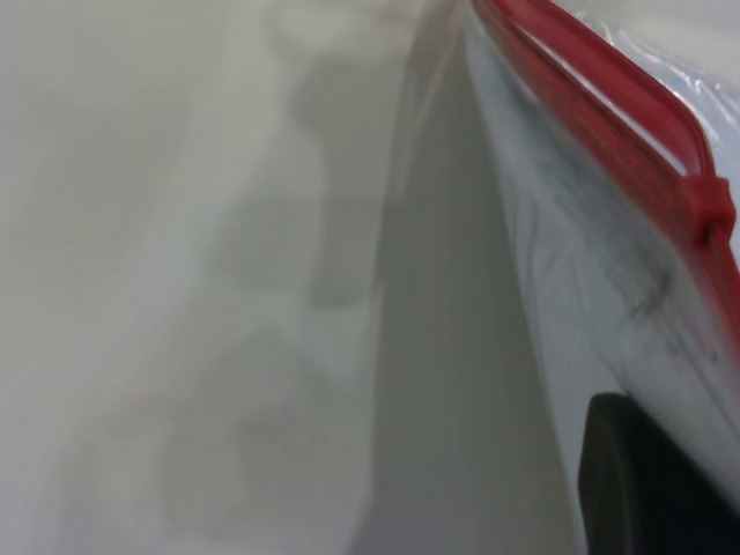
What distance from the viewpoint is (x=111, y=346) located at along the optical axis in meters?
0.22

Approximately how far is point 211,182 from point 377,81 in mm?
89

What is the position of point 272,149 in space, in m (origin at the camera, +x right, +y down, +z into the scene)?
(-0.040, -0.052, 0.270)

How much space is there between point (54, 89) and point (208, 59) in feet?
0.19

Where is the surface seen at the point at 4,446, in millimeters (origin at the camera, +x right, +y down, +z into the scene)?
(-103, 45, 198)

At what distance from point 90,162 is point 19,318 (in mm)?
63

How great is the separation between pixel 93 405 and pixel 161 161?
3.64 inches

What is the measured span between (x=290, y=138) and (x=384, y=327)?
8.6 centimetres

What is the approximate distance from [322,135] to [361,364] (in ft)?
0.32

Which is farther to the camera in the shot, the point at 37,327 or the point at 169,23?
the point at 169,23

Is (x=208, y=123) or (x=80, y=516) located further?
(x=208, y=123)

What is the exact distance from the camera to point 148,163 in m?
0.25

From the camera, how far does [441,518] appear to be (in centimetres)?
21.6

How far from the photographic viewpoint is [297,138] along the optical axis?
0.902 feet

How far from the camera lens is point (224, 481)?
0.677 ft

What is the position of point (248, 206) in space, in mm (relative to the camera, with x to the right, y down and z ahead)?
(-47, -29, 254)

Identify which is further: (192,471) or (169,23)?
(169,23)

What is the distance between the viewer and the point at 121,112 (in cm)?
26.1

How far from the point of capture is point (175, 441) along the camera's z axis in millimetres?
209

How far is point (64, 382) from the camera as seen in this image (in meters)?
0.21

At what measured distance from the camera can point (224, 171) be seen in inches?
10.21
